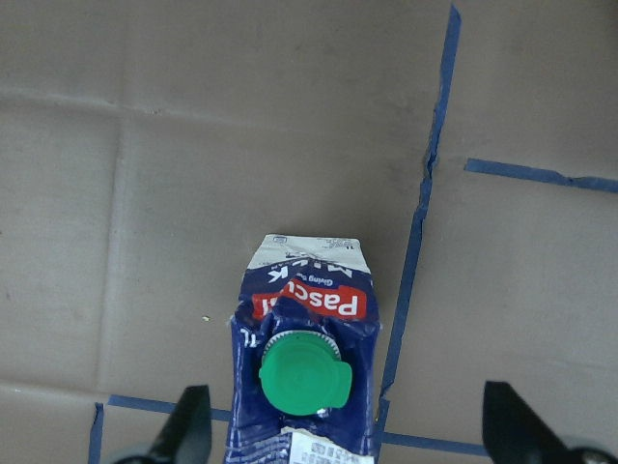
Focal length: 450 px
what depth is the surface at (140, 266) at about 0.358 m
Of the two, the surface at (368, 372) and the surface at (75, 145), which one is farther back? the surface at (75, 145)
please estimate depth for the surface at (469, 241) about 0.354 m
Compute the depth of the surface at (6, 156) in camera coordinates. about 0.344 m
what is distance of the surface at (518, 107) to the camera about 0.338 m
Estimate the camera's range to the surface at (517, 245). about 0.355 m
